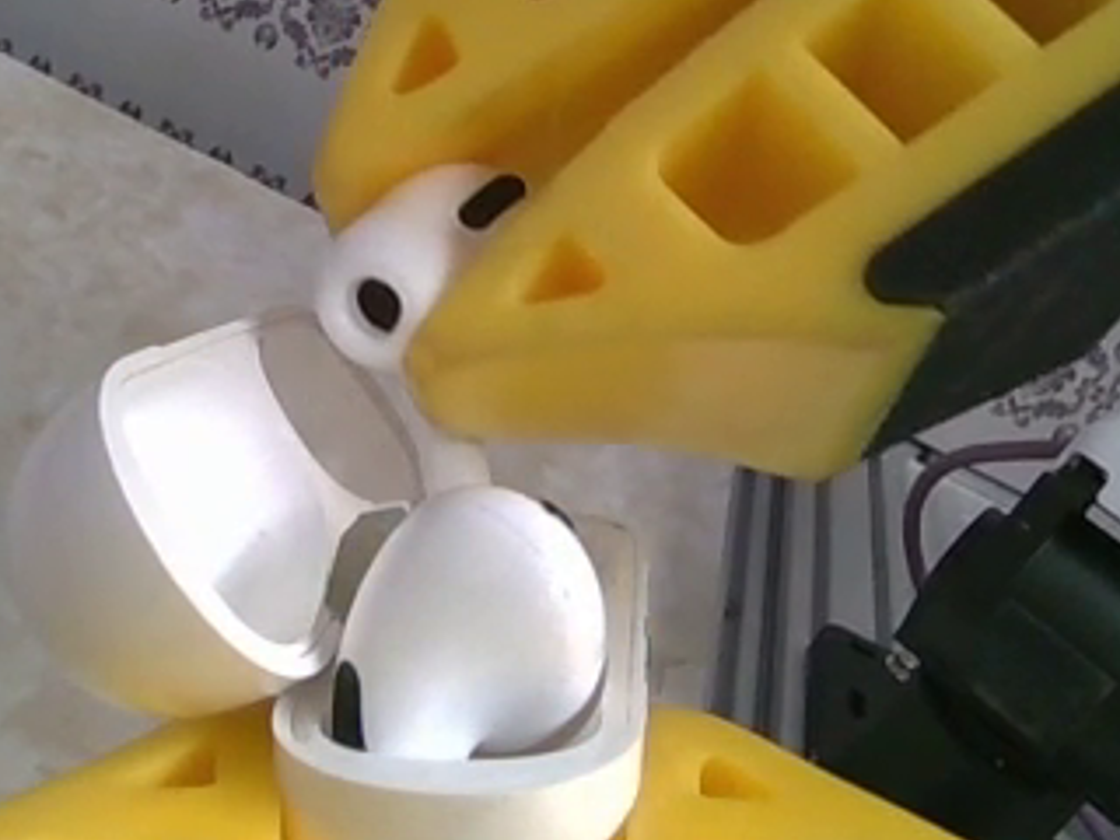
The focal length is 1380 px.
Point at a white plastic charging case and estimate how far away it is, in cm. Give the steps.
Position in the image: (183, 505)
Opposite edges: (86, 394), (337, 633)
Size in pixels = √((337 - 86)² + (633 - 394)²) = 347 px
Real size ≈ 2.1 cm
Depth = focal length · real size / size in pixels = 1380 · 2.1 / 347 = 8.4 cm
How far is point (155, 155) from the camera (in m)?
0.682
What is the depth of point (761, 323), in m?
0.091
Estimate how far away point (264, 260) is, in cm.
63.6
